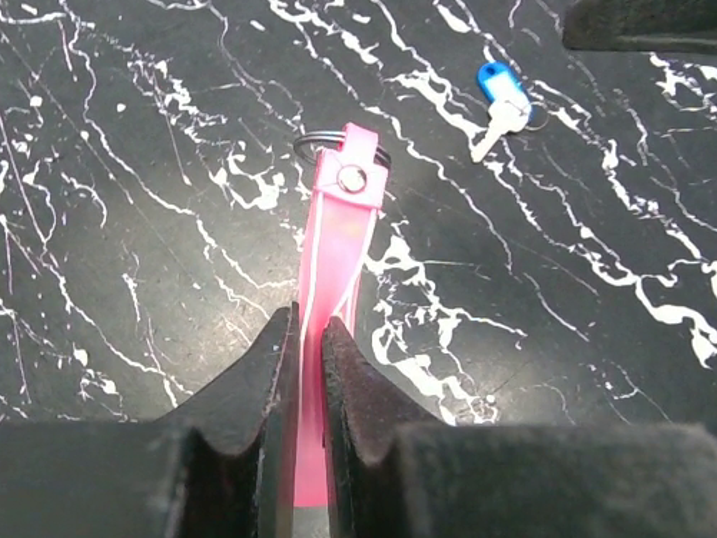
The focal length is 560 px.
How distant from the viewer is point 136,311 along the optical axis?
29.6 cm

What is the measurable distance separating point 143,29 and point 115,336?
0.631ft

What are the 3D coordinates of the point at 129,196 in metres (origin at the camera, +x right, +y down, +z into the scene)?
(-0.130, -0.041, 0.310)

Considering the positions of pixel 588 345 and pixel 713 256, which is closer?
pixel 588 345

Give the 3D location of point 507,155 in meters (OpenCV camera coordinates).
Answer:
(0.094, -0.073, 0.363)

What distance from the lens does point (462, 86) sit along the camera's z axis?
1.215ft

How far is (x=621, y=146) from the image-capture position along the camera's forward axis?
0.38m

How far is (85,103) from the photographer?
12.53 inches

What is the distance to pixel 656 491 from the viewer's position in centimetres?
3.5

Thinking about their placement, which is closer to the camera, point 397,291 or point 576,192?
point 397,291

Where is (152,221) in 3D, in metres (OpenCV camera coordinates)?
(-0.116, -0.027, 0.309)

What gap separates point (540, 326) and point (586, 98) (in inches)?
6.45

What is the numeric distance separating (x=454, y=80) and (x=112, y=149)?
8.65 inches

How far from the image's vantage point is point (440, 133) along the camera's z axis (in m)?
0.36

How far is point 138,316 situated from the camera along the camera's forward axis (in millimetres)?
295

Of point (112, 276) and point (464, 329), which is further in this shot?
point (464, 329)

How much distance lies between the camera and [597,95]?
1.275 ft

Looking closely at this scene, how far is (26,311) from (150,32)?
7.27 inches

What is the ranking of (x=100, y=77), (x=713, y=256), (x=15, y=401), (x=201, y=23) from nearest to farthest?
(x=15, y=401) < (x=100, y=77) < (x=201, y=23) < (x=713, y=256)

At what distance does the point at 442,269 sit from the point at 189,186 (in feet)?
0.51

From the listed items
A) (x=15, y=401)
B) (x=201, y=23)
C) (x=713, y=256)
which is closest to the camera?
(x=15, y=401)

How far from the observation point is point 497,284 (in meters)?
0.34

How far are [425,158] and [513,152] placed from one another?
0.06 m
